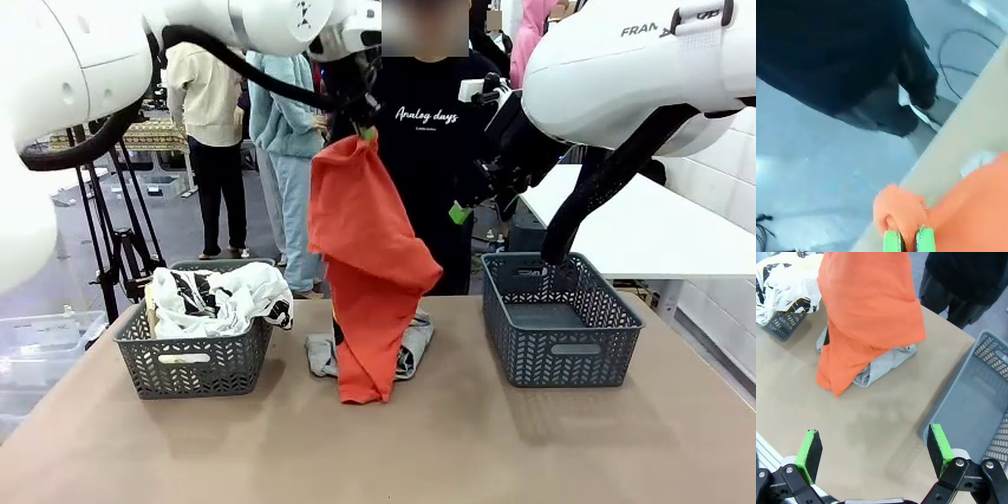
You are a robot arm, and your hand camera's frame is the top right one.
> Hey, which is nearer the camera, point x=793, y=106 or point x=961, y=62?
point x=961, y=62
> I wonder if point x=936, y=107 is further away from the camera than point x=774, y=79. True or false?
true
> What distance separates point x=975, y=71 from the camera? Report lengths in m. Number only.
1.52
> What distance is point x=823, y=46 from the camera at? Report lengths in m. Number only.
0.59
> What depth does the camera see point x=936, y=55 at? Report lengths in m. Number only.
1.60
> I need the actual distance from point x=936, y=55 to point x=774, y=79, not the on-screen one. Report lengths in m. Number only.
1.11
